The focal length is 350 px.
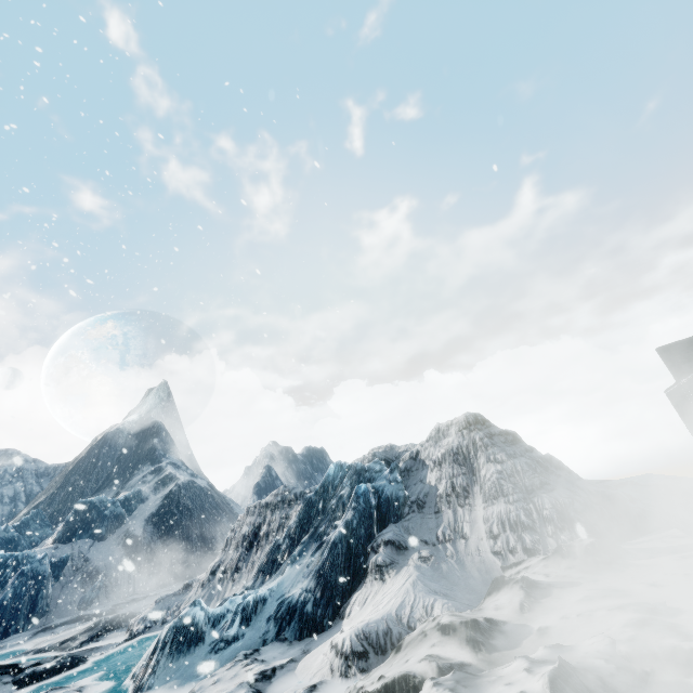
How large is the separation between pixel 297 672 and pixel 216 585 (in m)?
12.3

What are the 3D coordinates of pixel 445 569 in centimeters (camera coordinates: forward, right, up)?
(973, 278, -625)

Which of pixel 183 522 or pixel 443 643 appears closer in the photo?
pixel 443 643

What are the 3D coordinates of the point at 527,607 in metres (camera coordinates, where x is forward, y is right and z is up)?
(5.80, 3.03, -4.37)

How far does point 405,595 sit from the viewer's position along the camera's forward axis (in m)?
8.78

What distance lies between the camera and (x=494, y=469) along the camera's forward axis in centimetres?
1179

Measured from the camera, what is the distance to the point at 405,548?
11086 mm

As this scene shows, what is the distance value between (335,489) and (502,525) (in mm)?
7810

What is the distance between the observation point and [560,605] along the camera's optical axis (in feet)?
18.5

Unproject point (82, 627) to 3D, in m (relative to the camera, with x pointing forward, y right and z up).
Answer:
(19.53, -14.86, -15.84)

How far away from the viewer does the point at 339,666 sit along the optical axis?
717 cm

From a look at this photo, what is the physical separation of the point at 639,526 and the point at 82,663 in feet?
63.2

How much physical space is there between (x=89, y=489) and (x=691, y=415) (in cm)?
6366

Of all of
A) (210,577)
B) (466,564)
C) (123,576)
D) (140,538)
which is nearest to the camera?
(466,564)

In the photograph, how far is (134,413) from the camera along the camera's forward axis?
66.2 metres

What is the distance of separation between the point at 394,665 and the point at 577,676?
3181mm

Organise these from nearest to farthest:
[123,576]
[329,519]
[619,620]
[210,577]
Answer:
1. [619,620]
2. [329,519]
3. [210,577]
4. [123,576]

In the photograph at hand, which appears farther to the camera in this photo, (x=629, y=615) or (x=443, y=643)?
(x=443, y=643)

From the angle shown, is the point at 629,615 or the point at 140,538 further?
the point at 140,538

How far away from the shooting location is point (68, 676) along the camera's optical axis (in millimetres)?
12258

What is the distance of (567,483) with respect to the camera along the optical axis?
11.0 m

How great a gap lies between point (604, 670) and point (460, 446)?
10.0m

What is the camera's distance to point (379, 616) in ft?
26.6
